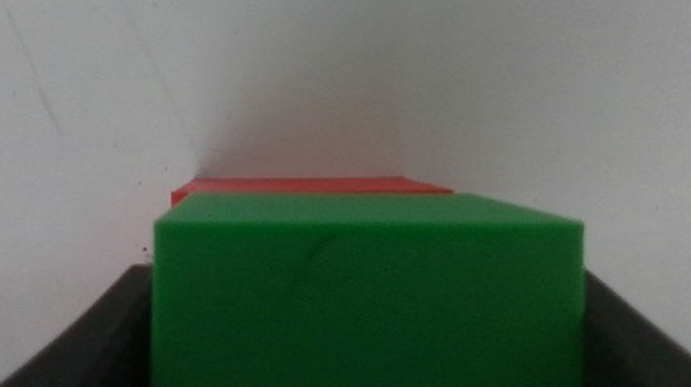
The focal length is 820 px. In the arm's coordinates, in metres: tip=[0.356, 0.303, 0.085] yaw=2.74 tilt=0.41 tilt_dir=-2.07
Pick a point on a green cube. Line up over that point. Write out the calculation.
Green cube: at (368, 320)
Where the gripper would land: (348, 337)
Error right in the image ≈ 0.000 m
Error up in the image ≈ 0.007 m
Image right, in the arm's axes = (cos(yaw), sin(yaw)) = (cos(2.74), sin(2.74)) = (-0.920, 0.391)
Image up, in the arm's axes = (-sin(yaw), cos(yaw)) = (-0.391, -0.920)
Move = error right * image right + error up * image up = 0.000 * (-0.920, 0.391) + 0.007 * (-0.391, -0.920) = (-0.003, -0.006) m
Target = tip + move = (0.356, 0.303) + (-0.003, -0.006) = (0.353, 0.297) m
Distance to move = sqrt((-0.003)^2 + (-0.006)^2) = 0.007 m
Lined up before moving (within 0.02 m)? 0.007 < 0.02, so yes
